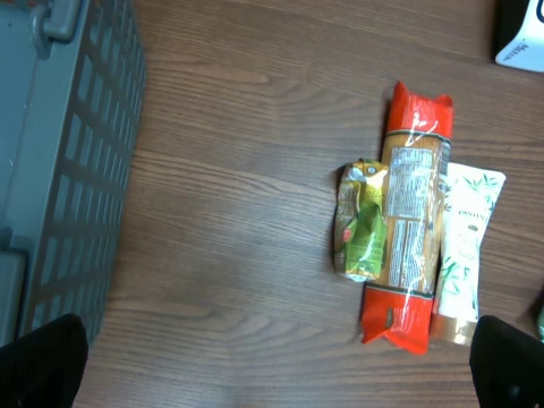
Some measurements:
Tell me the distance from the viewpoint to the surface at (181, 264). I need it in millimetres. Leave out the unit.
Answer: 422
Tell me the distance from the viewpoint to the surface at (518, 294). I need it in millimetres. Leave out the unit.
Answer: 457
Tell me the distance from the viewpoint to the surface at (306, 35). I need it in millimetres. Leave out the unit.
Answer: 462
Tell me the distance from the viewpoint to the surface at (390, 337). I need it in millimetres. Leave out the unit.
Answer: 408
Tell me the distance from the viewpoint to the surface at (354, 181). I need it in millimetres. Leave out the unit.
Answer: 399
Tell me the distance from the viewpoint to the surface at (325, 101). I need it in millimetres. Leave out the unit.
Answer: 457
